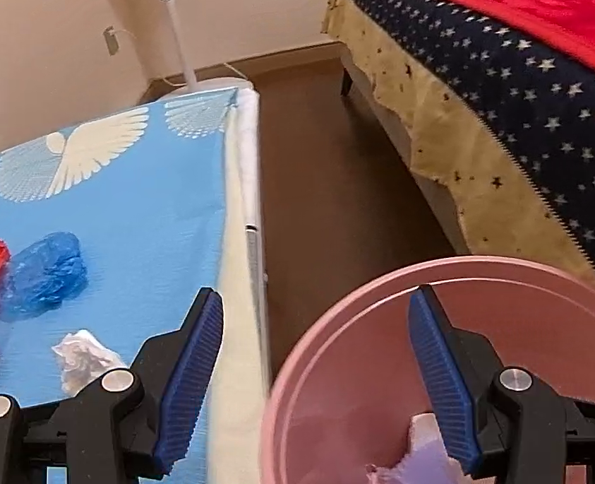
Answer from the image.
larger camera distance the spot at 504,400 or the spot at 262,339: the spot at 262,339
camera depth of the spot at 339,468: 34cm
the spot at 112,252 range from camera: 36cm
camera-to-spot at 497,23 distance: 33cm
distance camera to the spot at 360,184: 99cm
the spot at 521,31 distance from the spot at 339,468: 41cm
